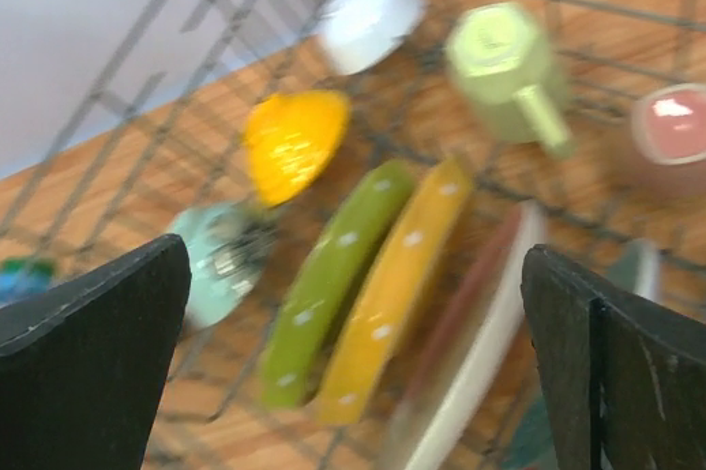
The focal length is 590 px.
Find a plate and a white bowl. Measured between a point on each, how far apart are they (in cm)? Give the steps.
Plate: pixel (383, 314), depth: about 30.7 cm
White bowl: pixel (375, 7), depth: about 53.6 cm
Gap across the image: about 22.9 cm
Depth gap = 53.6 - 30.7 = 22.9 cm
Distance = sqrt(gap across the image^2 + depth gap^2) = sqrt(22.9^2 + 22.9^2) = 32.4 cm
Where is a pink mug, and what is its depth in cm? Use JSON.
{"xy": [688, 126], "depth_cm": 35.3}
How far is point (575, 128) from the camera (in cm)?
53.2
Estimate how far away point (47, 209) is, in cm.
76.4
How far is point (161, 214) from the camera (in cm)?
68.4
